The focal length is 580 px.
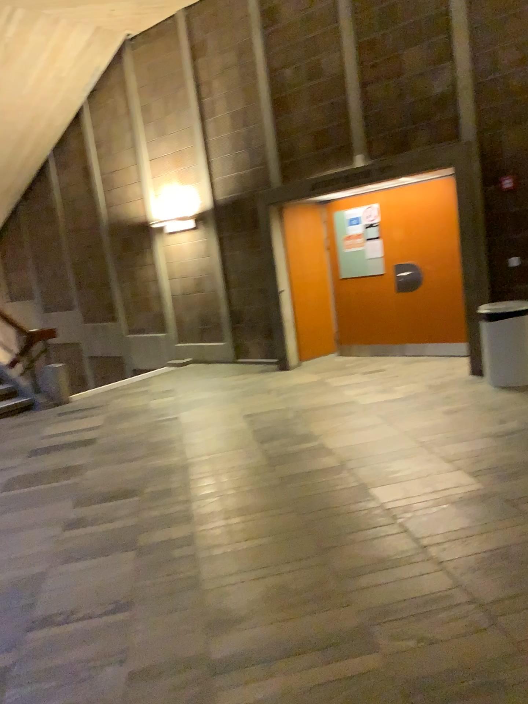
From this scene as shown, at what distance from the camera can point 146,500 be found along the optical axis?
376cm

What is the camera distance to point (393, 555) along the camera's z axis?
2.73m

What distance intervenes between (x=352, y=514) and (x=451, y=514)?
1.70ft

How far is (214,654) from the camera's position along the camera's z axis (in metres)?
2.19

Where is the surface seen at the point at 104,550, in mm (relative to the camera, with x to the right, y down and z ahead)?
(-855, 1111, 3154)

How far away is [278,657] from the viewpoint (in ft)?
7.00

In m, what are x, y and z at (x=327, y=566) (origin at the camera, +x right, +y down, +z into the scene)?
(0.30, 1.03, 2.70)

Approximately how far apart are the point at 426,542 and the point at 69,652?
1.65 m

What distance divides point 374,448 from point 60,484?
90.1 inches

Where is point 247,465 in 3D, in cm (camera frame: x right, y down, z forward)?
(-11, 86, 417)

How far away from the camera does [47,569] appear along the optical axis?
9.89 feet

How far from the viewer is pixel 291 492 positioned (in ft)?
11.8

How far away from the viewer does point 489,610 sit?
88.4 inches

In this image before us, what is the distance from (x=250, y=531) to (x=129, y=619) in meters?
0.85

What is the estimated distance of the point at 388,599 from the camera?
239cm

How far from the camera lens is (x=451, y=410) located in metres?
4.88
